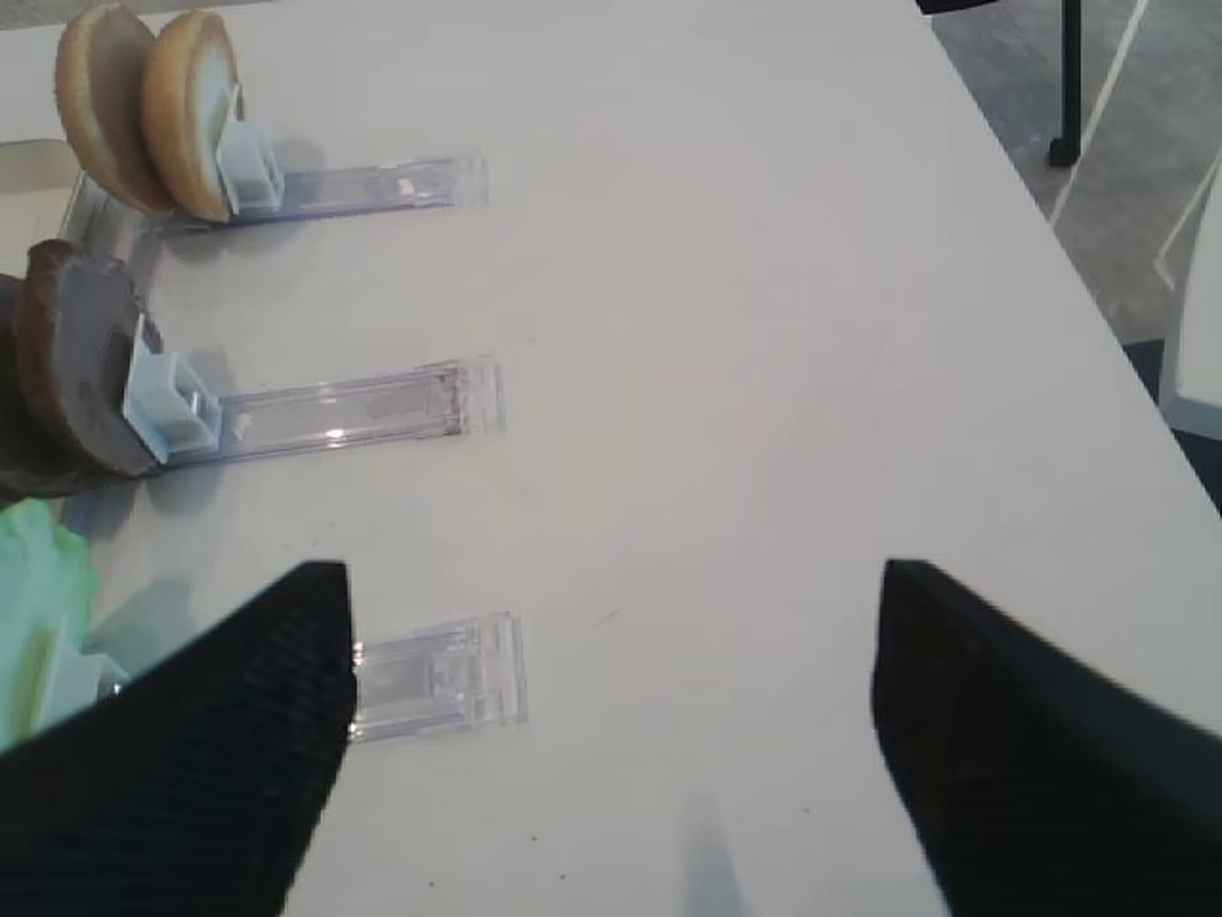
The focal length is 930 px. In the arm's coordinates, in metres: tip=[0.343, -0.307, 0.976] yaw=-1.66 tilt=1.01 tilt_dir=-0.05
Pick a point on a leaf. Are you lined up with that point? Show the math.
Leaf: at (35, 602)
Where the gripper would land if it went straight down: (650, 892)
Offset right in the image ≈ -0.173 m
Offset up in the image ≈ 0.067 m
Image right, in the arm's axes = (cos(yaw), sin(yaw)) = (cos(-1.66), sin(-1.66)) = (-0.089, -0.996)
Image up, in the arm's axes = (-sin(yaw), cos(yaw)) = (0.996, -0.089)
Move = offset right * image right + offset up * image up = -0.173 * (-0.089, -0.996) + 0.067 * (0.996, -0.089) = (0.082, 0.166) m
Goal = tip + move = (0.343, -0.307) + (0.082, 0.166) = (0.425, -0.141) m
Distance to move = sqrt(0.082^2 + 0.166^2) = 0.185 m
Lined up (within 0.02 m)? 0.185 >= 0.02, so no
